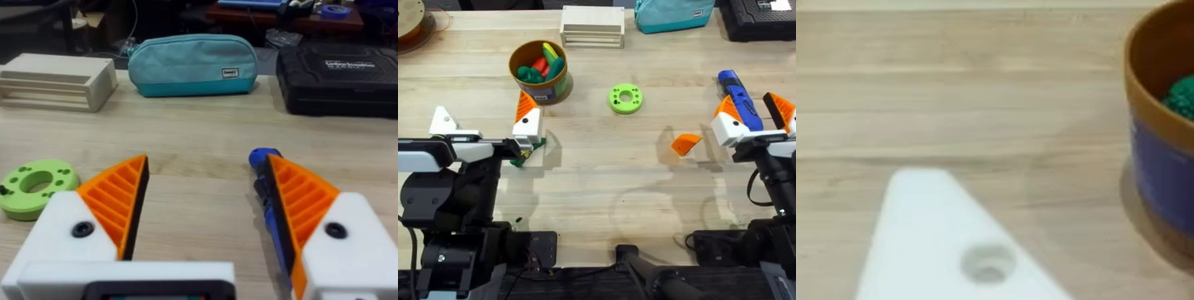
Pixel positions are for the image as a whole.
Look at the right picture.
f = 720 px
depth check: pixel 905,17 vs pixel 969,102, which is farther
A) pixel 905,17
B) pixel 969,102
-> A
Pixel 1127,158: more than 20 centimeters from the lens or not?
A) Yes
B) No
-> A
Distance from pixel 1127,158 to pixel 969,102?
A) 11.9 centimeters
B) 23.5 centimeters
-> A
Kindly provide the distance between pixel 951,11 and pixel 1145,272.
A) 30.1 centimeters
B) 53.3 centimeters
-> A
How far does the camera sit from pixel 1097,257?
A) 19.2 centimeters
B) 76.3 centimeters
C) 38.3 centimeters
-> C
